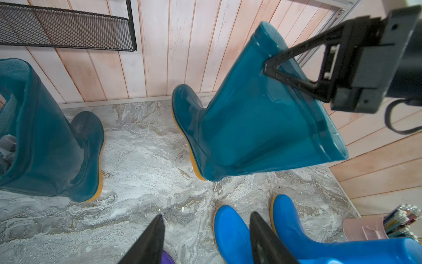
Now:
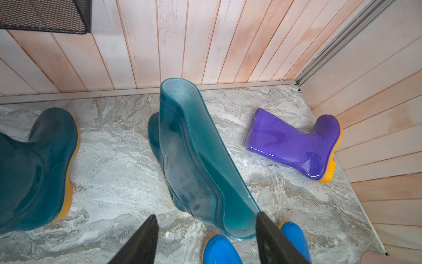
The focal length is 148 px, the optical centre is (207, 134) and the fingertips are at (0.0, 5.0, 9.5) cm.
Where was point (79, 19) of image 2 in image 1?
[127, 42]
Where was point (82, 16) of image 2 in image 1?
[132, 38]
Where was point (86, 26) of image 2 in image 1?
[134, 45]
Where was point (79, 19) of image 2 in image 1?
[128, 42]
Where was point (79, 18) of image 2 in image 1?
[127, 41]
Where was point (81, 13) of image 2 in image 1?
[131, 36]
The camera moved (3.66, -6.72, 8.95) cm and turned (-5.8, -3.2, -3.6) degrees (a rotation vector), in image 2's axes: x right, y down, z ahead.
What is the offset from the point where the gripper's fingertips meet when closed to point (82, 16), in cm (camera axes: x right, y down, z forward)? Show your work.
Same point in image 1: (132, 38)
Lens distortion: small
With the camera's turn undone = (132, 38) rotated by (5.8, 3.2, 3.6) degrees = (144, 13)
Parallax in x = 144 - 82 = 62 px
Pixels from centre = 144 - 207 = -63 px
Depth = (focal length * move right - pixels from centre * move ahead) / parallax = (148 * 3.66 - (-63) * 8.95) / 62 = (541.68 - (-563.85)) / 62 = 1105.53 / 62 = 17.8 cm
Right of the camera ≈ -15.0 cm
Down from the camera ≈ -13.4 cm
Offset = (right, down, depth) - fingertips = (-15.0, -13.4, 17.8) - (0.0, 5.0, 9.5) = (-15.0, -18.4, 8.3) cm
Would the fingertips close on that exact spot? no
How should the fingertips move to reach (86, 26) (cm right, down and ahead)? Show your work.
Same point in image 1: (134, 45)
Lens distortion: small
With the camera's turn undone = (134, 45) rotated by (5.8, 3.2, 3.6) degrees = (146, 21)
Parallax in x = 146 - 86 = 60 px
Pixels from centre = 146 - 207 = -61 px
Depth = (focal length * move right - pixels from centre * move ahead) / parallax = (148 * 3.66 - (-61) * 8.95) / 60 = (541.68 - (-545.95)) / 60 = 1087.63 / 60 = 18.1 cm
Right of the camera ≈ -14.7 cm
Down from the camera ≈ -12.5 cm
Offset = (right, down, depth) - fingertips = (-14.7, -12.5, 18.1) - (0.0, 5.0, 9.5) = (-14.7, -17.5, 8.6) cm
Would the fingertips close on that exact spot? no
